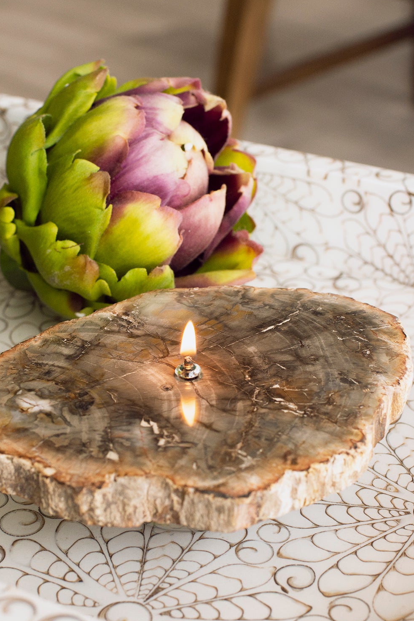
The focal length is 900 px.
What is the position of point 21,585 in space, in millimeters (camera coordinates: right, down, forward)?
(-78, 116, 376)

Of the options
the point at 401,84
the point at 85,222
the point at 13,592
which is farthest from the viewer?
the point at 401,84

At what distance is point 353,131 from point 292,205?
3.04 feet

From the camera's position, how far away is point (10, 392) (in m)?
0.39

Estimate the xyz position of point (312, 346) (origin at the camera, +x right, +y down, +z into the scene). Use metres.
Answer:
(0.05, 0.02, 0.43)

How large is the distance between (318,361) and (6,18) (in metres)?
1.78

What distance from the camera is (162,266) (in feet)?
1.60

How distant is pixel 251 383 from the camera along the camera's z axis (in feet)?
1.32

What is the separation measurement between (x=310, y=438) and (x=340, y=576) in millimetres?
69

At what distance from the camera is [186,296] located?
47cm

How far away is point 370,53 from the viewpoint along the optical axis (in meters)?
1.66

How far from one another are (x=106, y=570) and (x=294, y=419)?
10 cm

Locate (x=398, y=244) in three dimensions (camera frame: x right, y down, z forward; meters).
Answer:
(0.13, -0.04, 0.62)

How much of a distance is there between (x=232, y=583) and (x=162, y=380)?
0.09 metres

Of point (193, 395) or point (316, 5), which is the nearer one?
point (193, 395)

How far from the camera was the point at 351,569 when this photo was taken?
396 mm

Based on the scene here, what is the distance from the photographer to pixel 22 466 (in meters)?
0.35

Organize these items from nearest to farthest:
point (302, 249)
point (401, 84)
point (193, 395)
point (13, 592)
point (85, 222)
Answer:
point (13, 592) → point (193, 395) → point (85, 222) → point (302, 249) → point (401, 84)

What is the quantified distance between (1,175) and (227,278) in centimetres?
28

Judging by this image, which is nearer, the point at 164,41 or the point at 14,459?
the point at 14,459

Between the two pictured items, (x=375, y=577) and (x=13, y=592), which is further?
(x=375, y=577)

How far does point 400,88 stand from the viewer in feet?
5.68

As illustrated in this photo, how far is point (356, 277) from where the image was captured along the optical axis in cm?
64
